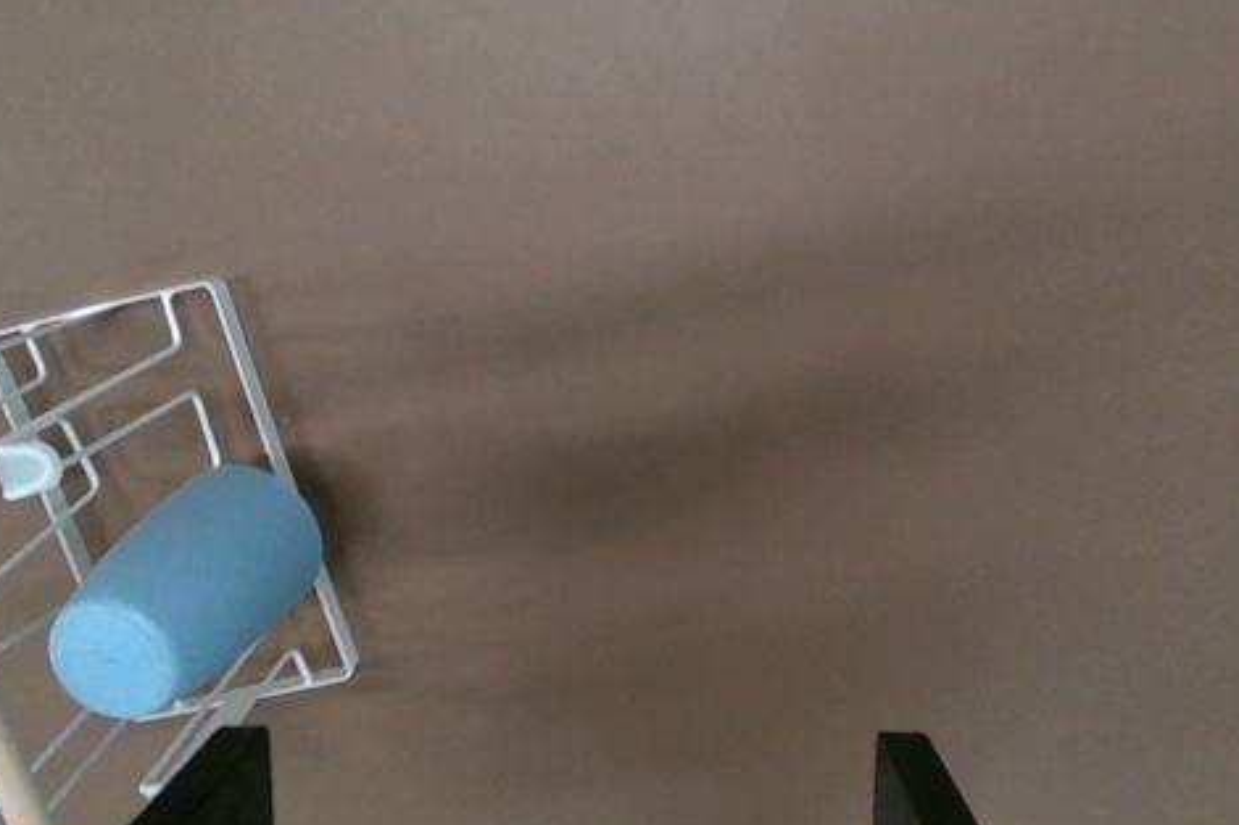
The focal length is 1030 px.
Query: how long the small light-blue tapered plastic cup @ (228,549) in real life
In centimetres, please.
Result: 13.7 cm.
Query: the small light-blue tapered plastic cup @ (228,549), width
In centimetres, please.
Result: 7.3 cm.
